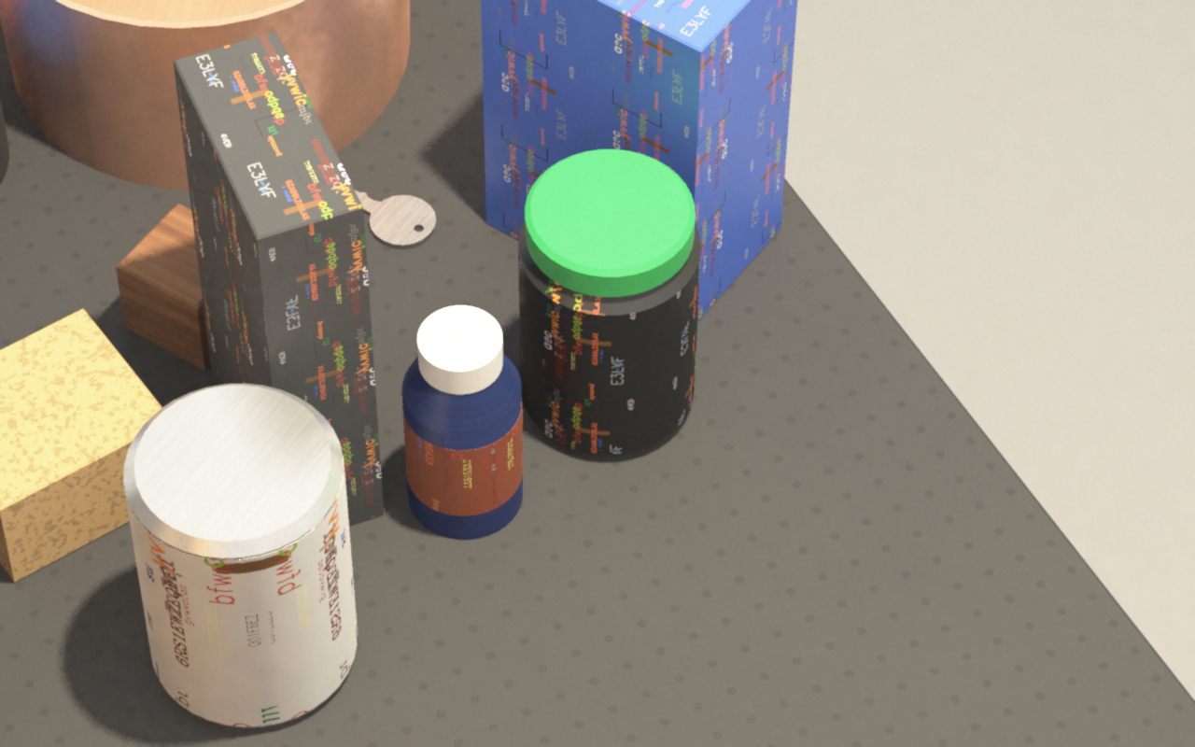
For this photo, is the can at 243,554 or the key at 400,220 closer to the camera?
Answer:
can
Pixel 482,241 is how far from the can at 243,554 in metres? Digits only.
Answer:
0.26
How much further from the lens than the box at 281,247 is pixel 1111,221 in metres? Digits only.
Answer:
1.17
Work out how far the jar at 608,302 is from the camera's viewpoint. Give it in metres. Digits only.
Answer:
1.25
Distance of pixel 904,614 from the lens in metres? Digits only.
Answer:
1.28
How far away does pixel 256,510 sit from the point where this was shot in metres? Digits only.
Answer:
1.17
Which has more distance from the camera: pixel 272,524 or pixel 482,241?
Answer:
pixel 482,241
